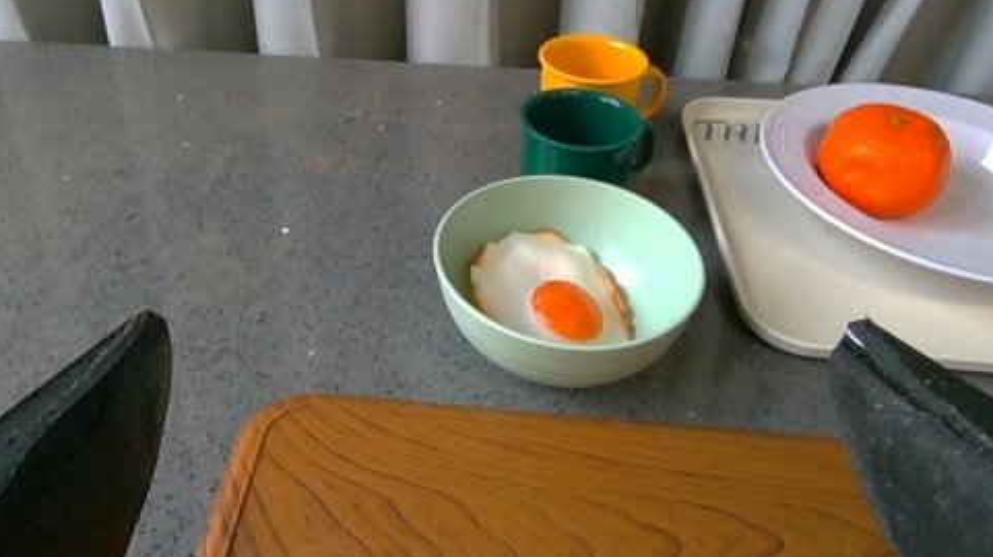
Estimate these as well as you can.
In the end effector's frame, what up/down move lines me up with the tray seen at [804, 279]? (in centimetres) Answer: Down 22.2 centimetres.
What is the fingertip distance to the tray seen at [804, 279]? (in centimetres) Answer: 42.8 centimetres.
